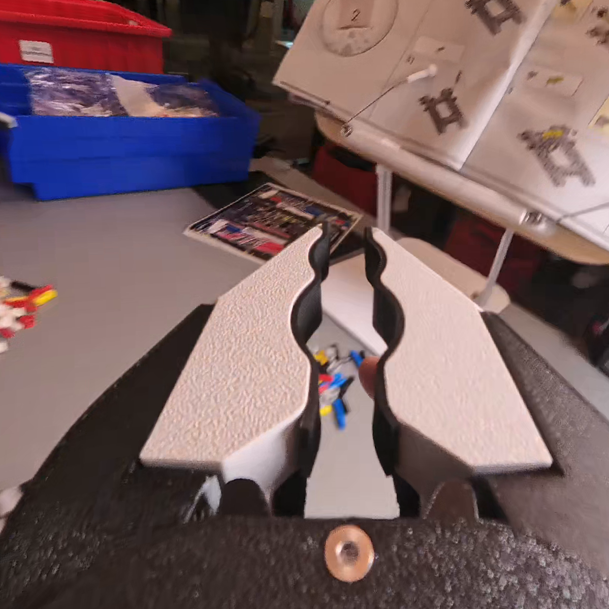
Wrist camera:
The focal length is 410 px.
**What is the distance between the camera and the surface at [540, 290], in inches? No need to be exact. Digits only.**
20

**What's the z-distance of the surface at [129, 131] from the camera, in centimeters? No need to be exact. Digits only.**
49

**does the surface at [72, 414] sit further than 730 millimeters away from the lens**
nope

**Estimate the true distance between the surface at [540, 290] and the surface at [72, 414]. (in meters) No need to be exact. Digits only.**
0.52

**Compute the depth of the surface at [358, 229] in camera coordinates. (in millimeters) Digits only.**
571

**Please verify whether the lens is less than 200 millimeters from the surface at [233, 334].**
yep

